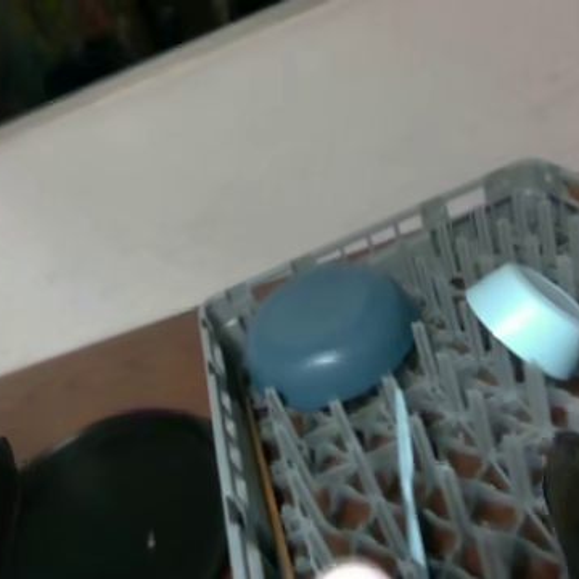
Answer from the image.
sideways and up-down gripper shift to the thin chopstick @ (x=271, y=499) = Left: 0.4 in; down: 12.6 in
range to the thin chopstick @ (x=271, y=499) = 19.6 in
